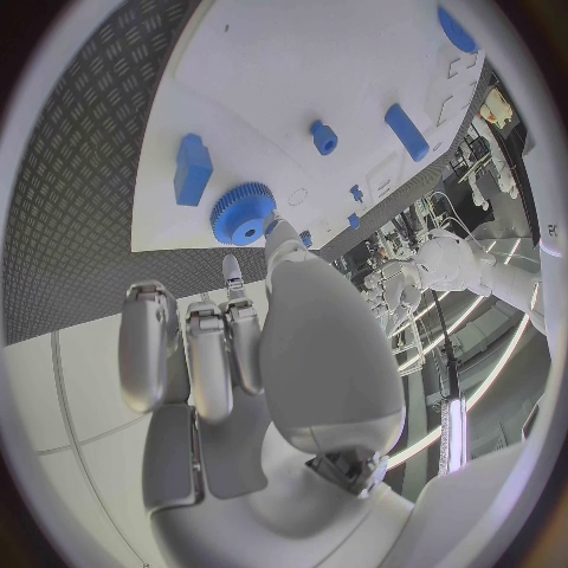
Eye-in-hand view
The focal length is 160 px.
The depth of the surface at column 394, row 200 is 13.5 in.
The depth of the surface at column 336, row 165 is 5.4 in.
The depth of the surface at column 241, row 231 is 5.1 in.
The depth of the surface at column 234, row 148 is 3.3 in.
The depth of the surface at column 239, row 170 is 4.0 in.
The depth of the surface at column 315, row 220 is 9.4 in.
